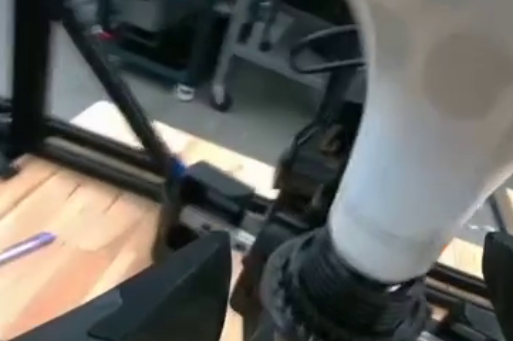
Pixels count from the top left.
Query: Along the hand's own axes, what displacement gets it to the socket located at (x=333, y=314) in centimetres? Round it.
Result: left by 1; down by 3; forward by 1
